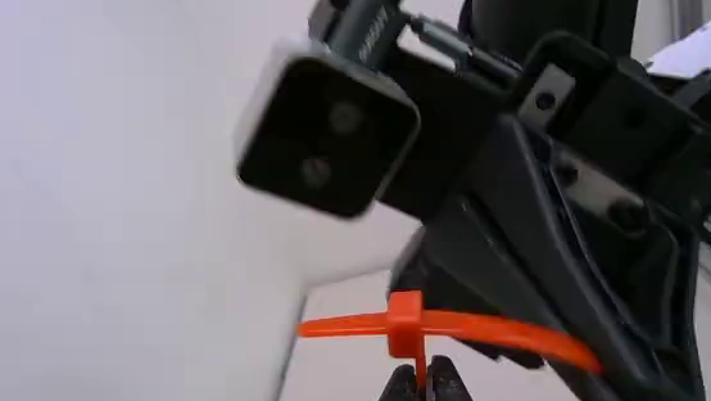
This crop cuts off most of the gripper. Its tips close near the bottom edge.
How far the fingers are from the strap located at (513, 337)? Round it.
Approximately 2 cm.

